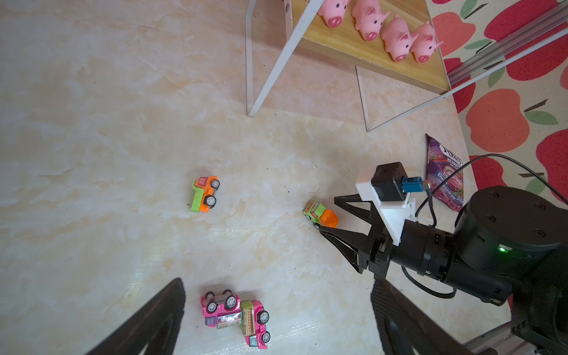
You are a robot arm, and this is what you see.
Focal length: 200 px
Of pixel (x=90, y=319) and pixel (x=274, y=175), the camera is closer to pixel (x=90, y=319).
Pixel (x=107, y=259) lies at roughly 228 mm from the camera.
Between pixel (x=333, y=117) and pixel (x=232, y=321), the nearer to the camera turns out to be pixel (x=232, y=321).
